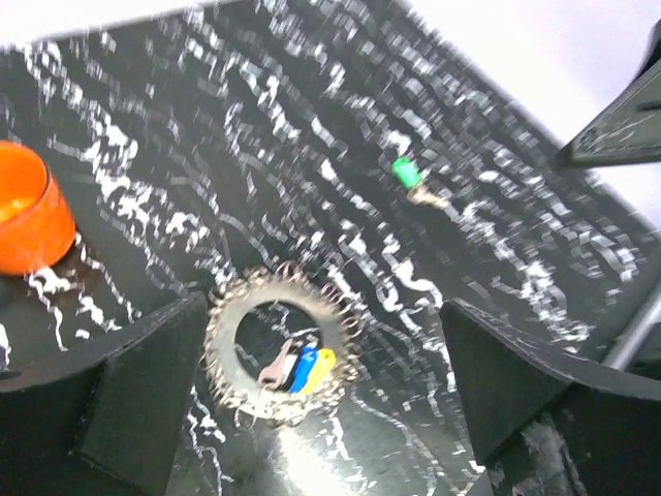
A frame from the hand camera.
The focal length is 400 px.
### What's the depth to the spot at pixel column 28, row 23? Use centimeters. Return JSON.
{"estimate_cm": 48.2}

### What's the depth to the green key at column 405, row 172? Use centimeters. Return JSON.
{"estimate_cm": 53.8}

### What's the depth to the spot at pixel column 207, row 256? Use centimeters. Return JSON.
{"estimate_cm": 41.7}

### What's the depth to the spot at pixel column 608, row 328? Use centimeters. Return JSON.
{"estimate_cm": 50.0}

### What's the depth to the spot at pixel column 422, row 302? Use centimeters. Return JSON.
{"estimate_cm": 45.2}

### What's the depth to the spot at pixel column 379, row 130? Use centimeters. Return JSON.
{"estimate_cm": 56.5}

